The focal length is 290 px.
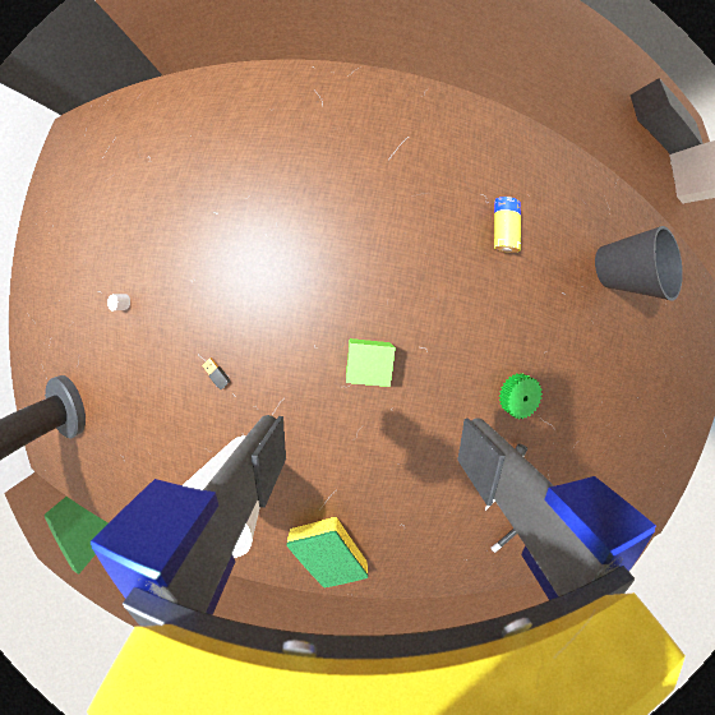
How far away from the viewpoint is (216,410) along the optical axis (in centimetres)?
26.6

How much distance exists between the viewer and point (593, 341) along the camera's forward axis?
26.7cm

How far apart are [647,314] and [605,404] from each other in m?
0.156

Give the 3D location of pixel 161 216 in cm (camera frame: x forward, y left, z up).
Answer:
(22.7, 20.6, 14.8)

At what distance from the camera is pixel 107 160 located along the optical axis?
204 mm

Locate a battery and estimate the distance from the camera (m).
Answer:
[507, 225], 0.219 m

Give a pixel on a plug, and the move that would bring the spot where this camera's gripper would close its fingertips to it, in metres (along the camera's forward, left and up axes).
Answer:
(216, 373), offset (0.131, 0.142, 0.021)

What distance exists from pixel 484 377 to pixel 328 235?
0.202m

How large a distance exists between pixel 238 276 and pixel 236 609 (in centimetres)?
265.1

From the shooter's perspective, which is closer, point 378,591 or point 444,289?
point 444,289

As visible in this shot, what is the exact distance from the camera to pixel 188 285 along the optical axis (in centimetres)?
24.2

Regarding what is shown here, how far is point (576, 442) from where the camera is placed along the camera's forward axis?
292 mm

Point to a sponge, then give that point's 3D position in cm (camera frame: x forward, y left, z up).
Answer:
(327,553), at (27.0, 3.4, -22.1)

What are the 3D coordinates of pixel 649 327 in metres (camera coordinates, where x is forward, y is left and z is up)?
(0.268, -0.434, 0.045)

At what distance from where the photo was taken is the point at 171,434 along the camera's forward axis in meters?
0.270

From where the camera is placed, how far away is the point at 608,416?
28.8 centimetres

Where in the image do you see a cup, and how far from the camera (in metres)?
[639, 264], 0.177 metres

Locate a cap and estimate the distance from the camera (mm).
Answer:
[119,301], 223 mm

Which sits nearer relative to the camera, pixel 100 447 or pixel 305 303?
pixel 305 303

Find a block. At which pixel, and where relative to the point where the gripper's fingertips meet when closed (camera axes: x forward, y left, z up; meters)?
(369, 363), offset (0.110, -0.002, 0.032)

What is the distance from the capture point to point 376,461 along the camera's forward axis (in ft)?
0.923

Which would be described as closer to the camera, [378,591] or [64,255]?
[64,255]

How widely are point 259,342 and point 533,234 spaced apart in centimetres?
29.8
